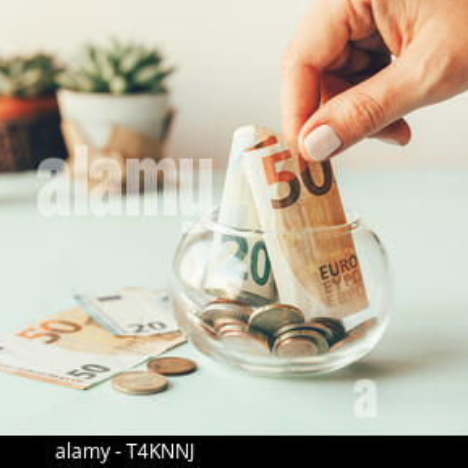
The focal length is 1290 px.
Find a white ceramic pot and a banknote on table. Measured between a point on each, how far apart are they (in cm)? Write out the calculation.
White ceramic pot: pixel (114, 114), depth ≈ 113.0 cm
Banknote on table: pixel (68, 350), depth ≈ 69.4 cm
Difference in the image plane ≈ 16.0 cm
Depth difference = 113.0 − 69.4 = 43.6 cm
Distance = √(difference in the image plane² + depth difference²) = √(16.0² + 43.6²) = 46.4 cm
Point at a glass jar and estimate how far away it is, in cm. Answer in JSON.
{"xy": [248, 311], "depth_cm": 63.1}
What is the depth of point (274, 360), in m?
0.636
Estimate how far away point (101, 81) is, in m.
1.144
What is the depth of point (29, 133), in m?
1.219
